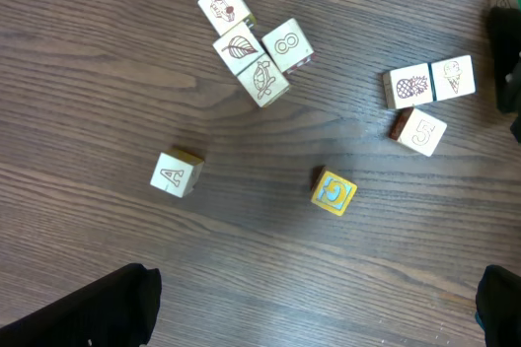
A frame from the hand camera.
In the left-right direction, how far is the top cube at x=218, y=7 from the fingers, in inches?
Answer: I need to move sideways to line up with the top cube at x=218, y=7, and the move is 2.6 inches left.
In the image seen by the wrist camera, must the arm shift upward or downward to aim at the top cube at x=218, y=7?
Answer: As shown by the wrist cam, the gripper reaches the top cube at x=218, y=7 in aim by moving up.
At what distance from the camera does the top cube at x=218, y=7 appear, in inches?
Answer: The top cube at x=218, y=7 lies at roughly 9.6 inches from the camera.
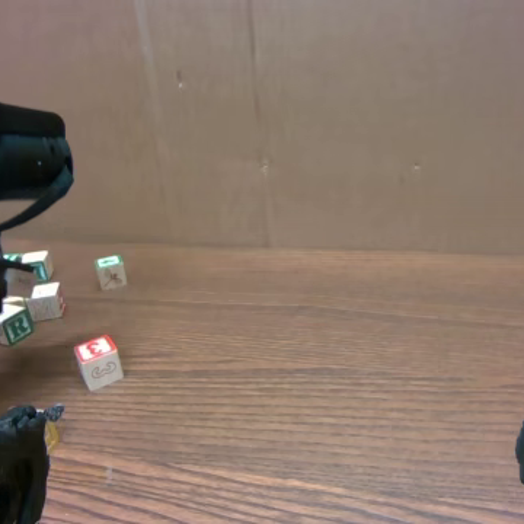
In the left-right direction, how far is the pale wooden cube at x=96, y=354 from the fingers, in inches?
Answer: I need to move sideways to line up with the pale wooden cube at x=96, y=354, and the move is 6.6 inches left.
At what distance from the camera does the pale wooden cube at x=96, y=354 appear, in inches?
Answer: The pale wooden cube at x=96, y=354 lies at roughly 15.5 inches from the camera.
